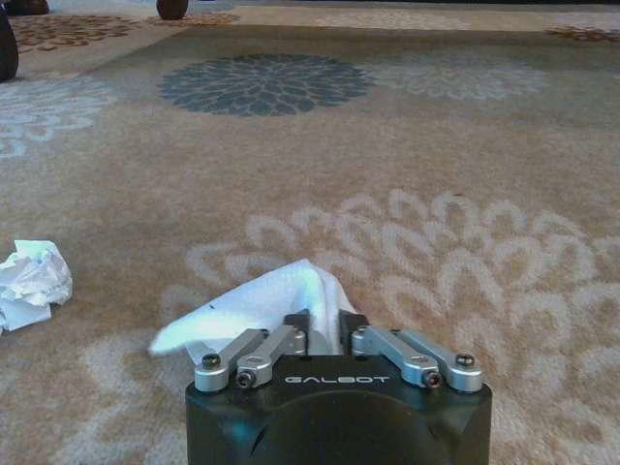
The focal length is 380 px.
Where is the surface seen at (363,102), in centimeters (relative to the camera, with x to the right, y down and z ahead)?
(8.6, -19.5, 56.1)

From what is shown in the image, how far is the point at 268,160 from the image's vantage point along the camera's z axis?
0.42 meters

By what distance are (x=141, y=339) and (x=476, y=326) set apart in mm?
206

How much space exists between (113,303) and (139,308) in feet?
0.06

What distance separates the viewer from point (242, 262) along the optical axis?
0.929 ft

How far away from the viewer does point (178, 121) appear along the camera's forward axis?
509 millimetres

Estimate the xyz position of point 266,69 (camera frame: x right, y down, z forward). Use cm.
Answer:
(-7.3, -30.9, 70.9)

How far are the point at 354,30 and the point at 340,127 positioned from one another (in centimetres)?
67.2

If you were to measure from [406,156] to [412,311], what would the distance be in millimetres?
225

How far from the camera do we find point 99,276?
273 mm

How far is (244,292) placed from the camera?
0.733 ft

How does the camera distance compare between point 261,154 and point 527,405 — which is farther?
point 261,154

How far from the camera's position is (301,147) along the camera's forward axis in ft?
1.45

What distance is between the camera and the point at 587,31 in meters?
0.97

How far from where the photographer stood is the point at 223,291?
0.849 feet

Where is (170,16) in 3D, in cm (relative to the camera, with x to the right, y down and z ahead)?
(-42.7, -68.4, 118.4)

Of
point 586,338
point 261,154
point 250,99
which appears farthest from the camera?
point 250,99

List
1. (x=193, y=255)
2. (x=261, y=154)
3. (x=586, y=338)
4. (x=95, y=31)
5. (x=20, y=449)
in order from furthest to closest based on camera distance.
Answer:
(x=95, y=31) → (x=261, y=154) → (x=193, y=255) → (x=586, y=338) → (x=20, y=449)

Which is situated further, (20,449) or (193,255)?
(193,255)

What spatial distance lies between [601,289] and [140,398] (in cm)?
30.3

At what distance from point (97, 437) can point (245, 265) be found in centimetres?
13.6

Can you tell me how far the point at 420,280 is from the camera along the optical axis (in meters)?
0.27

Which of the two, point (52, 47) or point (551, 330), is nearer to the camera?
point (551, 330)
